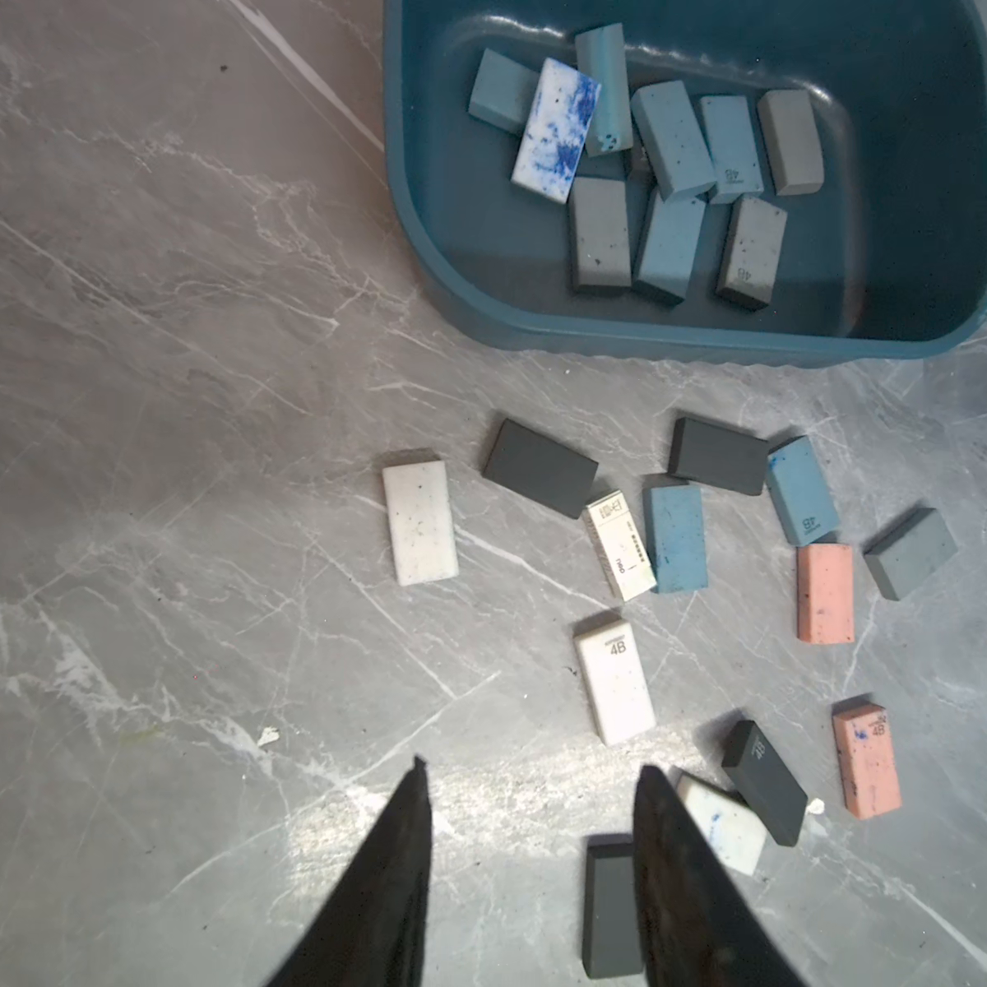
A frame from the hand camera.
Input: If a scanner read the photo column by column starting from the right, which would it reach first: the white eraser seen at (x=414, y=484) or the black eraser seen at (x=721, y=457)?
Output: The black eraser.
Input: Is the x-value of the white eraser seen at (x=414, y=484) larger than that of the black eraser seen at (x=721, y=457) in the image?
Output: No.
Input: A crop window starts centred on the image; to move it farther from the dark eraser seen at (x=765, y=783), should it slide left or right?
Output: Left.
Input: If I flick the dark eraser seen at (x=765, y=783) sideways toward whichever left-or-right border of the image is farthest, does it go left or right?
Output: Left.
